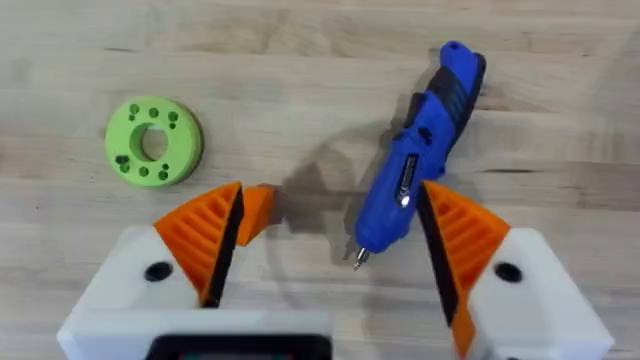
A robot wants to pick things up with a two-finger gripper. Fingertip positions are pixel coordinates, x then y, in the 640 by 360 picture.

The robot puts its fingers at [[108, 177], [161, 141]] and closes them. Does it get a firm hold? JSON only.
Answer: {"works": true}

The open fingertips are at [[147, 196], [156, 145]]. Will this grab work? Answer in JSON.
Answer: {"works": true}

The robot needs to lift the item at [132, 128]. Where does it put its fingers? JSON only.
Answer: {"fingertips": [[158, 140], [163, 89]]}

